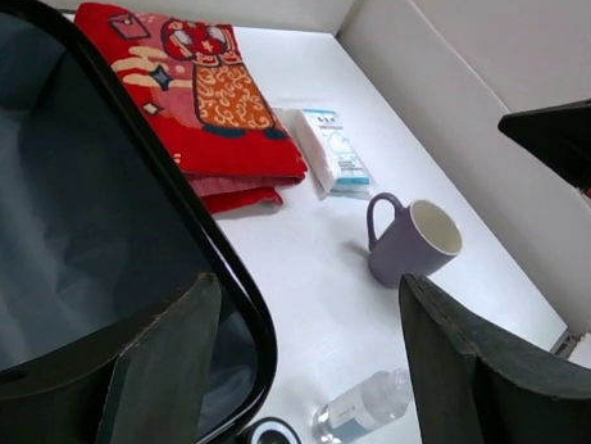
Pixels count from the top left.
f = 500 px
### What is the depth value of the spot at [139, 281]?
approximately 42.0 centimetres

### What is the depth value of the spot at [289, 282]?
approximately 55.3 centimetres

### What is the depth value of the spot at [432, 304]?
approximately 11.1 centimetres

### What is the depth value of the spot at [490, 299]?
approximately 73.1 centimetres

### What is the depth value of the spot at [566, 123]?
approximately 37.0 centimetres

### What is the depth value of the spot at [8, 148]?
approximately 46.7 centimetres

